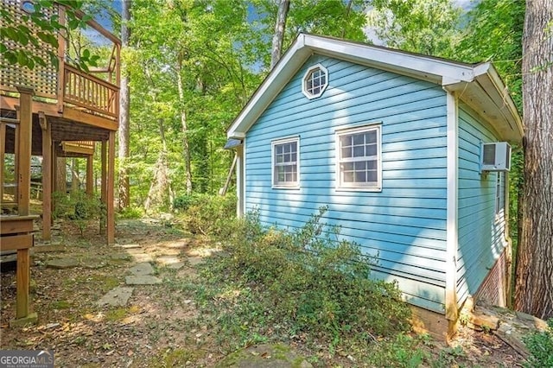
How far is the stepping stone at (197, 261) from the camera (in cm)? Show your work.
Edges: (188, 262), (203, 259)
Physical size ≈ 33.6 cm
Size in the image = √((203 - 188)² + (262 - 259)²) = 15 px
Focal length ≈ 290 px
Depth = focal length × physical size / size in the image = 290 × 33.6 / 15 = 649.6 cm
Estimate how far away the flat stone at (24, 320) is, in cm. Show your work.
Edges: (9, 326), (38, 316)
Physical size ≈ 33.7 cm
Size in the image = √((38 - 9)² + (326 - 316)²) = 31 px
Depth = focal length × physical size / size in the image = 290 × 33.7 / 31 = 315.3 cm
